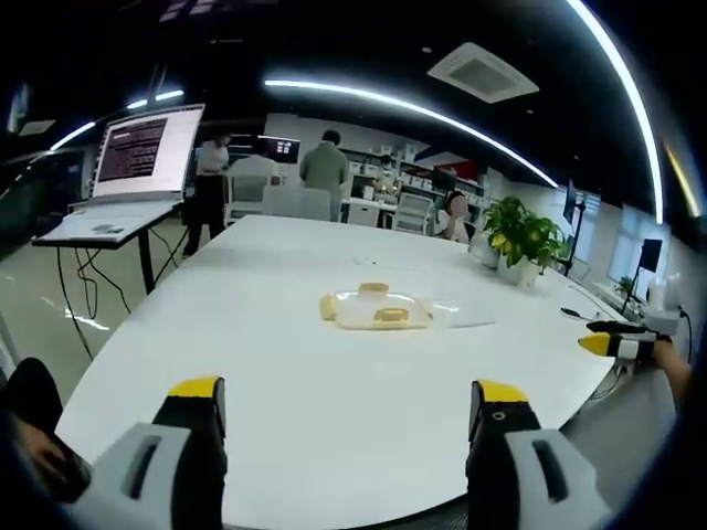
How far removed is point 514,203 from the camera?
0.749m

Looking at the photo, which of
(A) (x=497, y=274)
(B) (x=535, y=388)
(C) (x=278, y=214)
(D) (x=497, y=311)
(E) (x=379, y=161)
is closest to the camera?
(B) (x=535, y=388)

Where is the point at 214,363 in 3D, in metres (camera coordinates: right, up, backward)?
(-0.164, -0.109, -0.232)

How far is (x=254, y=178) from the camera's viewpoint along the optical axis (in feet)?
6.976

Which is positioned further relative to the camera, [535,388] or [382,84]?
[382,84]

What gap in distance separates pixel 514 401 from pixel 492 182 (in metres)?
7.358

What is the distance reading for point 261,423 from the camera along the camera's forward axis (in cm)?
17.8

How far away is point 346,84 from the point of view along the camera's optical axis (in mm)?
3259

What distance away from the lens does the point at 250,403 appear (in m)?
0.197

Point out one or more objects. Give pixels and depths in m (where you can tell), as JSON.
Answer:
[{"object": "white table", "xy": [276, 366], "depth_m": 0.256}, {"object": "stand", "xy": [146, 258]}, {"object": "clear plastic container", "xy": [375, 310]}]

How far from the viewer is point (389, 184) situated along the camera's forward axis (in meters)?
4.580

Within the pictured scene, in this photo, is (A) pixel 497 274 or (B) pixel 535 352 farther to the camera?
(A) pixel 497 274

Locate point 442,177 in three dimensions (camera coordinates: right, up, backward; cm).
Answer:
(182.8, 193.2, -413.7)

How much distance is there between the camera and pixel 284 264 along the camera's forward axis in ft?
1.829

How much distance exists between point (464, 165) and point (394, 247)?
6.380m

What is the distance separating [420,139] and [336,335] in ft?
21.740

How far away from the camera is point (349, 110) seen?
15.552 ft

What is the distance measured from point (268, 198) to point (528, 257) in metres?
1.430
